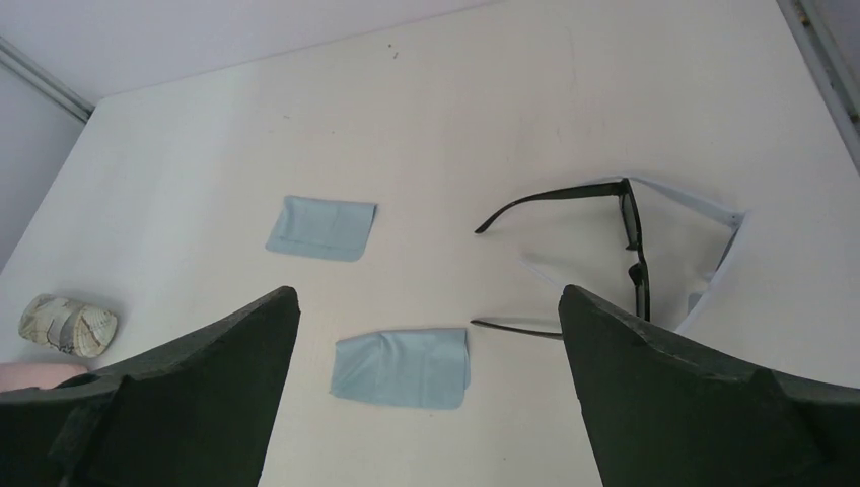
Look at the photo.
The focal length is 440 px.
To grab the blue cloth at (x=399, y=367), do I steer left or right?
left

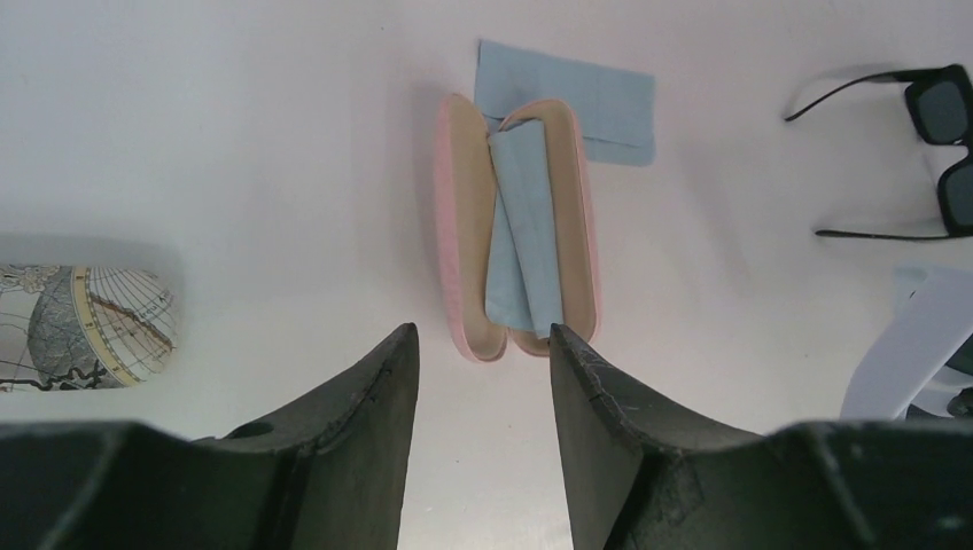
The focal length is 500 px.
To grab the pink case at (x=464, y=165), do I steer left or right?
left

